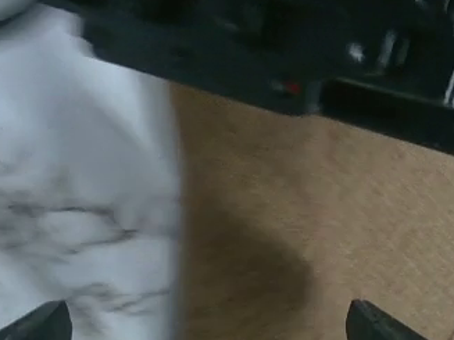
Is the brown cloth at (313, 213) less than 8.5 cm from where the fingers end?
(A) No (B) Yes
(B)
